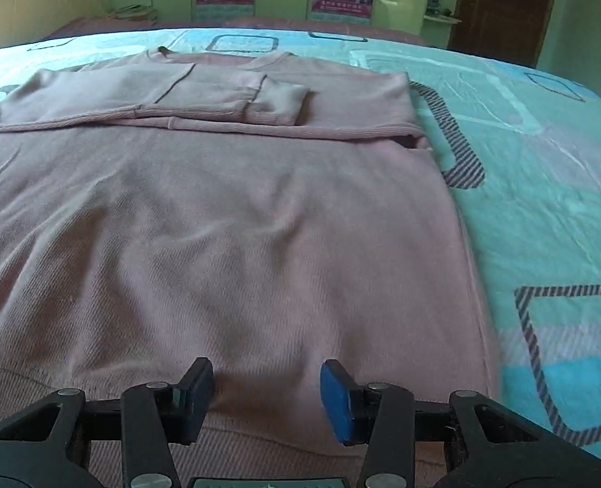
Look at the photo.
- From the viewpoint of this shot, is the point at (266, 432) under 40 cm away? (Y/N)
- Y.
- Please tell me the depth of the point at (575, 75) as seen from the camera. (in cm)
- The camera sees the point at (575, 75) at a depth of 232 cm.
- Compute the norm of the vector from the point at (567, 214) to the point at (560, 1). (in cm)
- The point at (560, 1) lies at a distance from the point at (567, 214) of about 341 cm.
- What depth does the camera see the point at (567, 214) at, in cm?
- From the viewpoint of this photo, the point at (567, 214) is 30 cm away.
